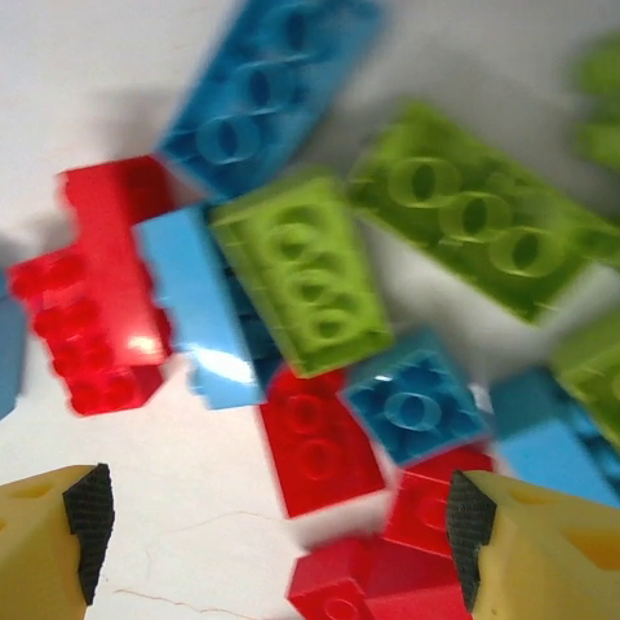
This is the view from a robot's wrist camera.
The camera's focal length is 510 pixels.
In this photo, the way the light blue brick at (408,394) must go, left or right, to reach the green brick at (288,238) is left.
Along the image's vertical axis, the green brick at (288,238) is displaced from the light blue brick at (408,394) in this direction: up.
